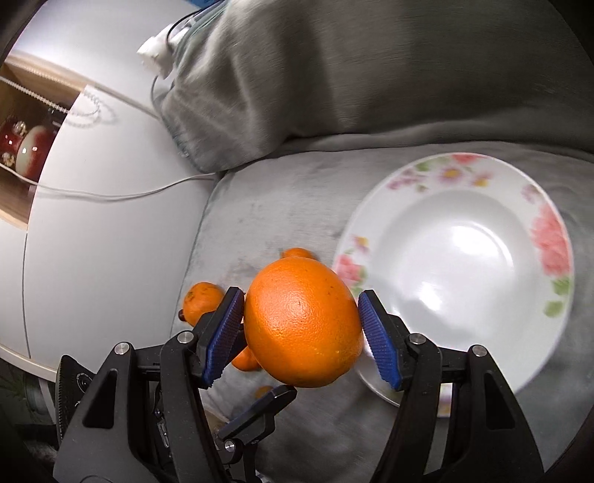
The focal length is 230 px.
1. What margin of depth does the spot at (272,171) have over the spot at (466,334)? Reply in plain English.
The spot at (272,171) sits 21.7 centimeters further back.
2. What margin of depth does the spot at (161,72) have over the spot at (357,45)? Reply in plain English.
The spot at (161,72) sits 10.8 centimeters further back.
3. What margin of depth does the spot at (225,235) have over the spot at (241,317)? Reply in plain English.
The spot at (225,235) sits 25.9 centimeters further back.
